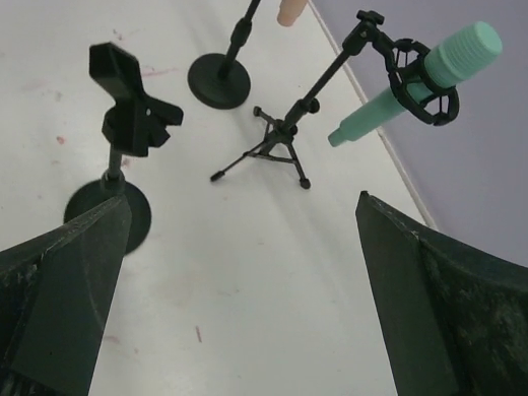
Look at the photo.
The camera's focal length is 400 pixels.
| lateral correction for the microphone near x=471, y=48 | Right |
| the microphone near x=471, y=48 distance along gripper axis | 22.0 centimeters |
